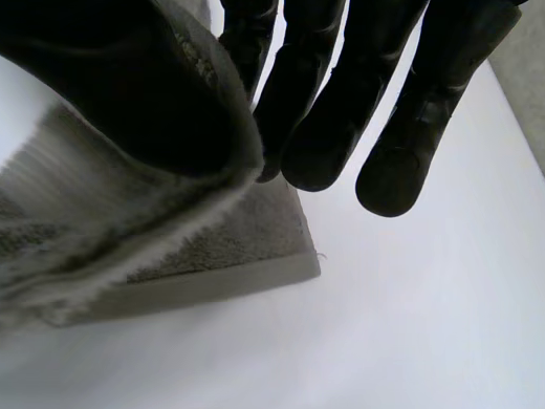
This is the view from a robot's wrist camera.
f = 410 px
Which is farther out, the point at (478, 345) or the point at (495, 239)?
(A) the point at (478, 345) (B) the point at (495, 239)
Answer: (B) the point at (495, 239)
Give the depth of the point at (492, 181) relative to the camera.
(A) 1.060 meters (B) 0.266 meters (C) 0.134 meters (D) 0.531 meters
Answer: (D) 0.531 meters
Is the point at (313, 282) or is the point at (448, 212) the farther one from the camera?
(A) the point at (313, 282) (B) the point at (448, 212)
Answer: (B) the point at (448, 212)
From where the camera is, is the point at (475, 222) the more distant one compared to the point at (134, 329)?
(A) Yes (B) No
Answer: (A) Yes
